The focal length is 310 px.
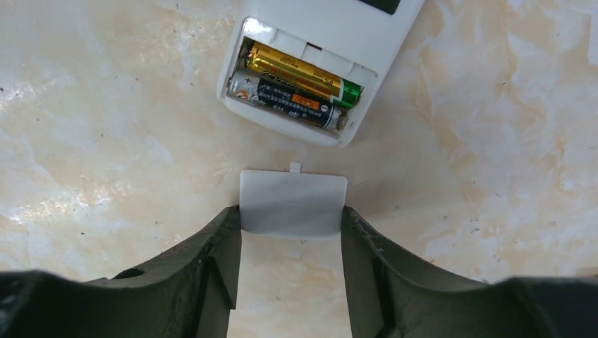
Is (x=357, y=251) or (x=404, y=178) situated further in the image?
(x=404, y=178)

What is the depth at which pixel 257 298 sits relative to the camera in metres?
0.18

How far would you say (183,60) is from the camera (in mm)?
118

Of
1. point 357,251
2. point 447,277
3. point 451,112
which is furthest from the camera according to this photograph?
point 451,112

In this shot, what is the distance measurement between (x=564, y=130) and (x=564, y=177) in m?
0.03

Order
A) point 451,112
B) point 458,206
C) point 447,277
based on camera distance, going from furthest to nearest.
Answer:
1. point 458,206
2. point 451,112
3. point 447,277

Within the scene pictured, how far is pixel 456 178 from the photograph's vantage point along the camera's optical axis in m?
0.14

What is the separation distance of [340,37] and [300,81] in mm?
20

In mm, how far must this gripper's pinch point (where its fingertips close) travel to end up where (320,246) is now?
27

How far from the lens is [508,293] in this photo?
0.111 ft

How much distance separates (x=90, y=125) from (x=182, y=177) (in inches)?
1.73

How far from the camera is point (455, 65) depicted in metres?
0.12

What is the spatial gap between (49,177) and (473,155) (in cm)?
19.7

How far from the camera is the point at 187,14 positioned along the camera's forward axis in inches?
4.34

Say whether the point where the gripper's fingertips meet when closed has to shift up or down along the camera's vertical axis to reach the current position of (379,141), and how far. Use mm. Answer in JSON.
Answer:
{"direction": "up", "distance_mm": 34}

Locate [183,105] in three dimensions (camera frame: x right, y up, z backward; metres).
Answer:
(-0.048, 0.027, -0.126)

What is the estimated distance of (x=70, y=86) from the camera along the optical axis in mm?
122

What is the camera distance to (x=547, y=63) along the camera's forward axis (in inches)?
4.65

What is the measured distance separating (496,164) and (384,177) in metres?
0.05

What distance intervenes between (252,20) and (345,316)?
0.17 m

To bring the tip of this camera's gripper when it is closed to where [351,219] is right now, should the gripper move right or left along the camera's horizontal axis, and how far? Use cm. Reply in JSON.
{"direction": "right", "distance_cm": 2.5}

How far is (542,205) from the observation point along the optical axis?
0.15 meters

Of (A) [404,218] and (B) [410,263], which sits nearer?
(B) [410,263]

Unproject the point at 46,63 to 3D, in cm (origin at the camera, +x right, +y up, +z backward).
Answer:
(-9.9, 4.2, -11.8)

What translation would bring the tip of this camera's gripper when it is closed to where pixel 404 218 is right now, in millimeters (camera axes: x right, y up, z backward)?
(57, -3, -4)

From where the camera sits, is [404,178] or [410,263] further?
[404,178]

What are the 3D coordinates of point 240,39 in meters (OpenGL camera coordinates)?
(-0.020, 0.044, -0.100)
